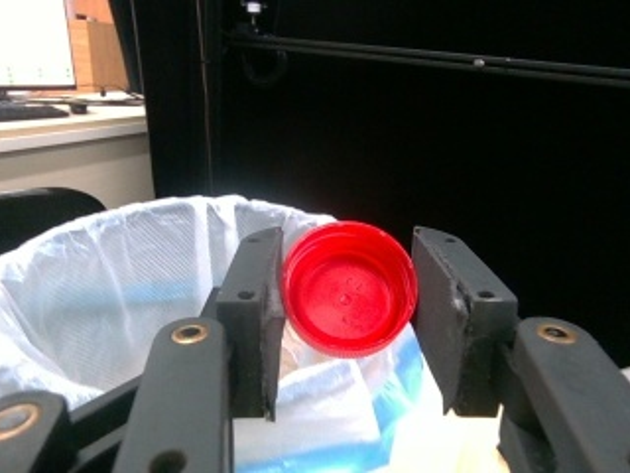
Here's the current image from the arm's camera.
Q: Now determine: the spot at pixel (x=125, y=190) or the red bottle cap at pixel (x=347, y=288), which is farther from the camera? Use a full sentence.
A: Of the two, the spot at pixel (x=125, y=190) and the red bottle cap at pixel (x=347, y=288), the farther is the spot at pixel (x=125, y=190).
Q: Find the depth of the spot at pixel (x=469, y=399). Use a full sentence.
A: From where the picture was taken, the spot at pixel (x=469, y=399) is about 8.1 centimetres away.
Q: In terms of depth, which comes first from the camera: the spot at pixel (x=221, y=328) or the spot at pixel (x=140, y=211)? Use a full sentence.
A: Out of the spot at pixel (x=221, y=328) and the spot at pixel (x=140, y=211), closest to the camera is the spot at pixel (x=221, y=328).
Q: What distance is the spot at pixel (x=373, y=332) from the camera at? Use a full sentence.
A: The depth of the spot at pixel (x=373, y=332) is 9.7 centimetres.
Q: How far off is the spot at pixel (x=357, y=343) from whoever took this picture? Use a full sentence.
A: In camera coordinates, the spot at pixel (x=357, y=343) has a depth of 9.5 centimetres.
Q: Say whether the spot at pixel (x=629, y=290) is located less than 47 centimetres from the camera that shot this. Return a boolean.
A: False
